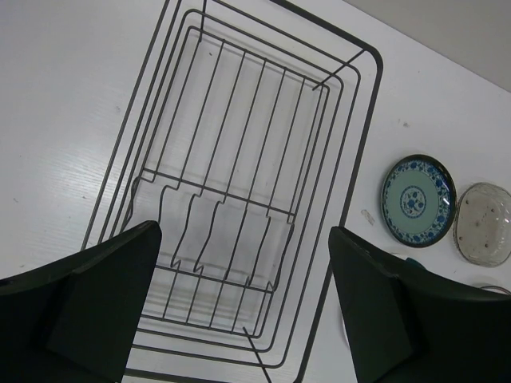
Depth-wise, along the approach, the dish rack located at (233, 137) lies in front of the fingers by 25 centimeters.
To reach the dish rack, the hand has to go left.
